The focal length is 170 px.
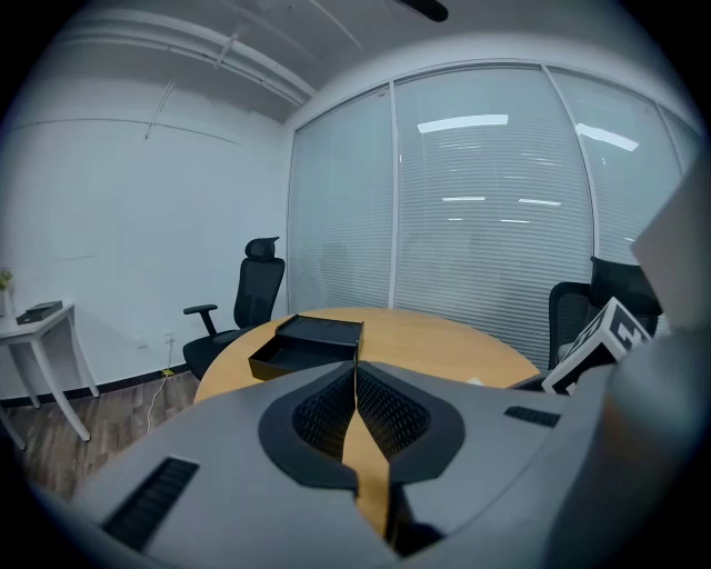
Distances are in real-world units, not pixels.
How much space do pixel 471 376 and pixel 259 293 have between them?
3.845 feet

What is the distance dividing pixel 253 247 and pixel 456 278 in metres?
1.30

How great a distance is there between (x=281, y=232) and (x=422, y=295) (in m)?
1.38

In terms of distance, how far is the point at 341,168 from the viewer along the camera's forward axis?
1082mm

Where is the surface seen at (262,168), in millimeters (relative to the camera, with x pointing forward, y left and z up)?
(1334, 912, 1113)

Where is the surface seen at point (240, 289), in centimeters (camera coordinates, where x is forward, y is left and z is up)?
(112.3, 87.3, -5.9)

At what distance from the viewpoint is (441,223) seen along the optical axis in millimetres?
779

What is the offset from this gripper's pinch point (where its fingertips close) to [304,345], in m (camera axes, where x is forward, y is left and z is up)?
(0.316, 0.146, -0.118)

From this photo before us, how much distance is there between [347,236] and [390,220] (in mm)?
322

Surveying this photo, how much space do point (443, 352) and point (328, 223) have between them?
109.6cm

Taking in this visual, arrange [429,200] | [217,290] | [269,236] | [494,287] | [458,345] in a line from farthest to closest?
[269,236] > [217,290] > [429,200] > [494,287] > [458,345]

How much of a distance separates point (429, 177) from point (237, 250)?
1.58m

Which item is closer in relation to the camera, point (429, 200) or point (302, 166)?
point (429, 200)

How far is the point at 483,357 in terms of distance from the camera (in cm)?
42.1

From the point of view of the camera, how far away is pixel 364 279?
1.07 m

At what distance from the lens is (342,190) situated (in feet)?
3.61

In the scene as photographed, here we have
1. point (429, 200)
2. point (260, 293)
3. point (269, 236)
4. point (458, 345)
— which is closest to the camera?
point (458, 345)

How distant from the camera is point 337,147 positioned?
108.4 cm

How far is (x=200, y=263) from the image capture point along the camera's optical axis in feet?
3.56

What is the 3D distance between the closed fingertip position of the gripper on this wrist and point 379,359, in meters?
0.38

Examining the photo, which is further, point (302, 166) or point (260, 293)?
point (302, 166)

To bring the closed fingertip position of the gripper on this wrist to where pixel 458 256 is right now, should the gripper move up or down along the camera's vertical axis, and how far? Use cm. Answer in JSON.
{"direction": "up", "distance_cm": 18.1}

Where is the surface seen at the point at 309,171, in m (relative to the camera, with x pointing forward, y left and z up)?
(1.272, 0.403, 0.954)

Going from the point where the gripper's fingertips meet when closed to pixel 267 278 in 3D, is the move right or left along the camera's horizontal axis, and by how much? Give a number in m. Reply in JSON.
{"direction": "left", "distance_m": 0.583}

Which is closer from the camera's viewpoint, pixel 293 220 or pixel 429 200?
pixel 429 200

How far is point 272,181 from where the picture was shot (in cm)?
143.0

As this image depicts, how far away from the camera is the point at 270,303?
973mm
